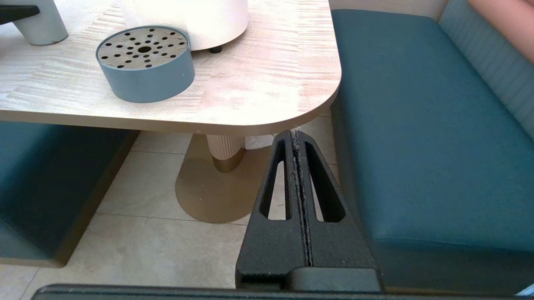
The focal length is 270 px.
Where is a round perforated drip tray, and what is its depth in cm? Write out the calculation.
Position in the image: (143, 55)
Edges: (104, 72), (190, 55)
Size in pixels = √((190 − 104)² + (72 − 55)²) = 88 px
True size ≈ 11.2 cm
Distance = focal length × true size / size in pixels = 270 × 11.2 / 88 = 34.4 cm
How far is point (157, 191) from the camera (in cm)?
114.0
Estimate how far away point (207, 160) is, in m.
1.247
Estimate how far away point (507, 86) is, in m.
0.897
